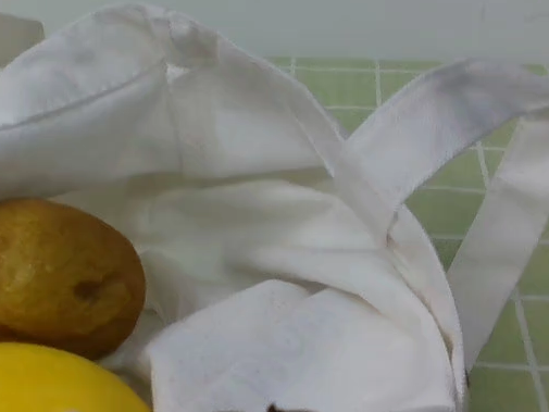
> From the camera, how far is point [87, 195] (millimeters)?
314 millimeters.
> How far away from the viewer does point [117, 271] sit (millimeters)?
Point [117, 271] sits about 305 millimeters away.
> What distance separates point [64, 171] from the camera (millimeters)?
The depth is 299 millimeters.
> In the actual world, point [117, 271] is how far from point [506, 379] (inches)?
approx 6.2 inches
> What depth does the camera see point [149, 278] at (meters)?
0.341 meters or so.
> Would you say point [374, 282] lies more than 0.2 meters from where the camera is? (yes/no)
Yes.
